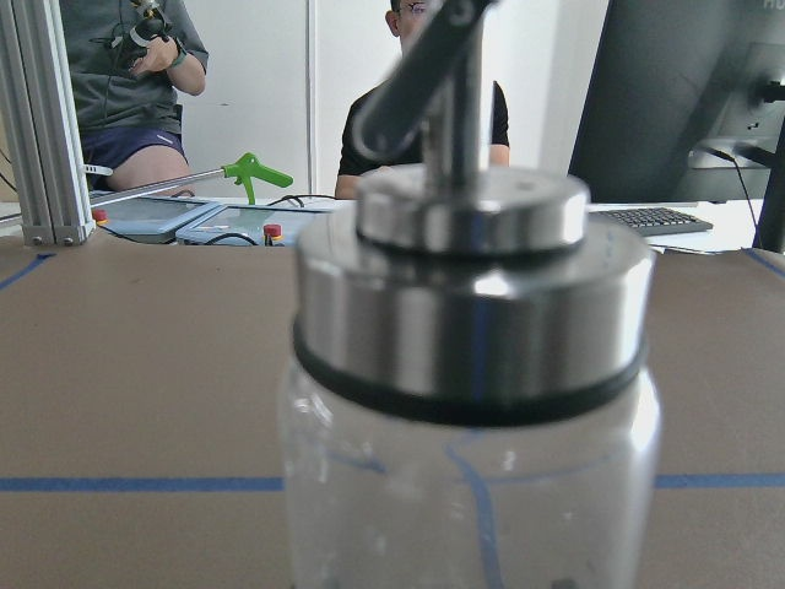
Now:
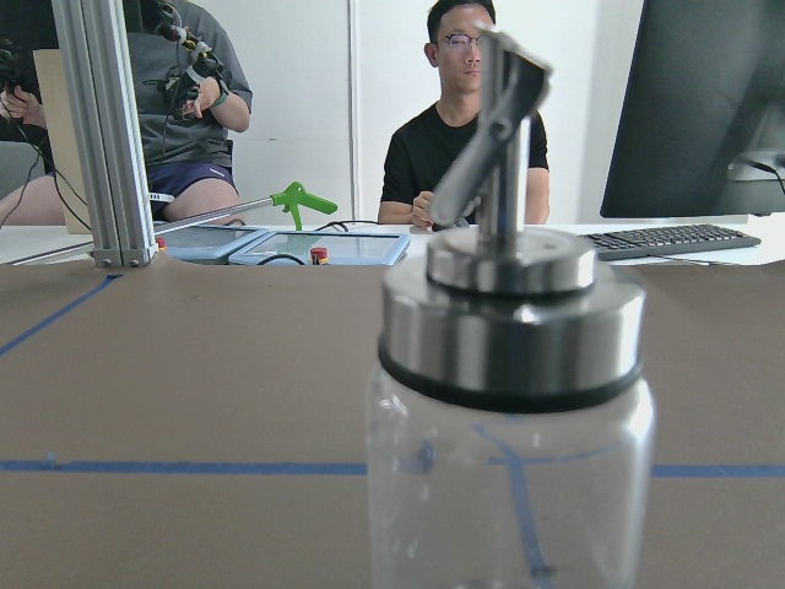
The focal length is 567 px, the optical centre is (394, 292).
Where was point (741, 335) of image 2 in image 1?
[701, 330]
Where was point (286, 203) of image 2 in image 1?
[238, 174]
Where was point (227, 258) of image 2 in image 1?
[174, 233]
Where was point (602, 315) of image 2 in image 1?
moved
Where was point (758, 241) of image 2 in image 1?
[710, 225]
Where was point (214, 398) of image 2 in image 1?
[151, 399]
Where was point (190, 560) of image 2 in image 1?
out of view
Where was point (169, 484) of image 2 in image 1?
[97, 504]
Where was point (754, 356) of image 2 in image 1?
[714, 353]
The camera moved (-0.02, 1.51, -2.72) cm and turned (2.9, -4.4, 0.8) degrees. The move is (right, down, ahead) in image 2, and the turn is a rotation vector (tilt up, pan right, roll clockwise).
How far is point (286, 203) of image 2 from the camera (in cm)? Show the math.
Match in image 1: (238, 174)
Lens distortion: small
With the camera's turn undone = (238, 174) rotated by (-2.9, 4.4, -0.8) degrees = (284, 207)
Shift in y = 207 − 203 = 4 px, too small to triangulate
Depth ≈ 122.8 cm
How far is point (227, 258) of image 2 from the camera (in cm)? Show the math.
Match in image 1: (174, 233)
Lens distortion: small
With the camera's turn undone = (174, 233) rotated by (-2.9, 4.4, -0.8) degrees = (223, 266)
Shift in y = 266 − 258 = 8 px, too small to triangulate
Depth ≈ 103.3 cm
